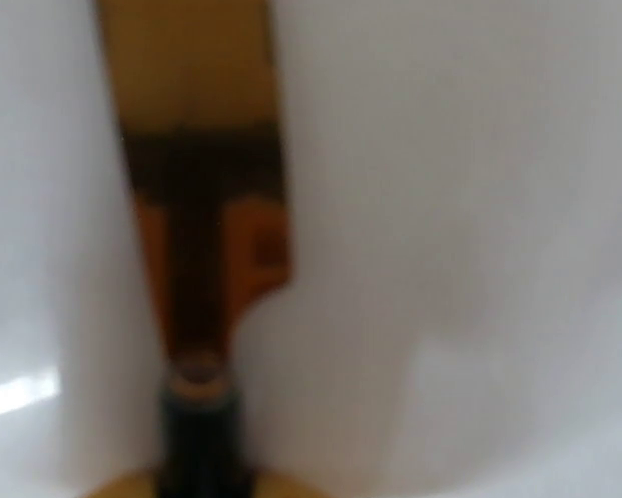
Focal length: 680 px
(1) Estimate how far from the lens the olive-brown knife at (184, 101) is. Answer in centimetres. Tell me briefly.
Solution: The olive-brown knife at (184, 101) is at a depth of 6 centimetres.
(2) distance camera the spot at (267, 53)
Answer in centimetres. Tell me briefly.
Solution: Along the camera's viewing axis, the spot at (267, 53) is 6 centimetres out.
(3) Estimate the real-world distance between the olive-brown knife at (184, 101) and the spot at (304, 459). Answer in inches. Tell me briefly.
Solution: Between the olive-brown knife at (184, 101) and the spot at (304, 459), the distance is 2 inches.
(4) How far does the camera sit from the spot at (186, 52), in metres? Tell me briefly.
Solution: From the viewpoint of this photo, the spot at (186, 52) is 0.06 metres away.
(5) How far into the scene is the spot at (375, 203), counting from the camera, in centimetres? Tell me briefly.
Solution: The camera sees the spot at (375, 203) at a depth of 7 centimetres.
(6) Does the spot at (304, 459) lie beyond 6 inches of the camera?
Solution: nope
